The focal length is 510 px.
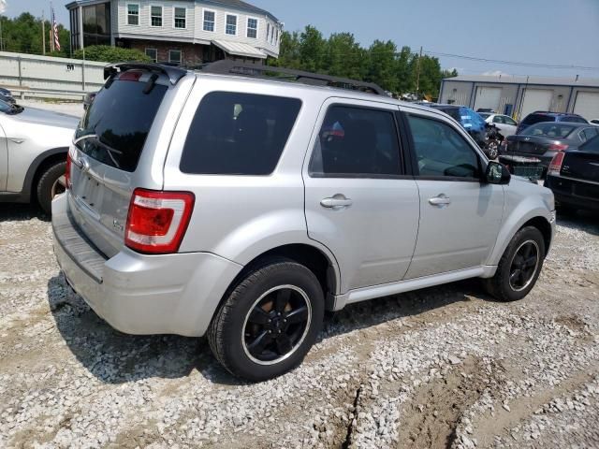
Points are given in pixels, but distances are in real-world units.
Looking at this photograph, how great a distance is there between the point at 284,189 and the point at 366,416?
1.43 meters

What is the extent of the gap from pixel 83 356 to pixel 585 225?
828 cm

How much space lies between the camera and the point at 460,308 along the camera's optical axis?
15.5 ft

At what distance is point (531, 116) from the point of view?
2198 centimetres

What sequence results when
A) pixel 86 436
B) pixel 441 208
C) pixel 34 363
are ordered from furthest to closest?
pixel 441 208 → pixel 34 363 → pixel 86 436

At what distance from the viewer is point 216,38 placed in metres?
41.1

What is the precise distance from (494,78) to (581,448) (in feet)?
184

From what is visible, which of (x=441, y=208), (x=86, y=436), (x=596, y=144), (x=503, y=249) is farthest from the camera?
(x=596, y=144)

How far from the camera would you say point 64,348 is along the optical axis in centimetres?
345

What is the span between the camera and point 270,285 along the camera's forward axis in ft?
9.95

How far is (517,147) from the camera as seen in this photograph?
13.3 m

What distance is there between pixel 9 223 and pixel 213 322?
4227mm

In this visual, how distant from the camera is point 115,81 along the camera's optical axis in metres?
3.37

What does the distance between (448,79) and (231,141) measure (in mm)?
57356

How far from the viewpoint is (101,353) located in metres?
3.40

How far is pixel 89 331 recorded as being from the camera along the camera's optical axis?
144 inches

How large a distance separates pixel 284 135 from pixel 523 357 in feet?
8.30

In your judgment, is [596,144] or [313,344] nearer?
[313,344]

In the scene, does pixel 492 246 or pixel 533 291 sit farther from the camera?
pixel 533 291

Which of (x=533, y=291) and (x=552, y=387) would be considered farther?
(x=533, y=291)

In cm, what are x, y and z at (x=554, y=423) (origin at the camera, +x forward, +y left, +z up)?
(311, -156, -122)

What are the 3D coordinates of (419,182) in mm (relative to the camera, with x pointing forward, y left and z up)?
(3746, -889, 308)

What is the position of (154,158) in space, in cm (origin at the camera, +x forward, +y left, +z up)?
(265, 75, 34)
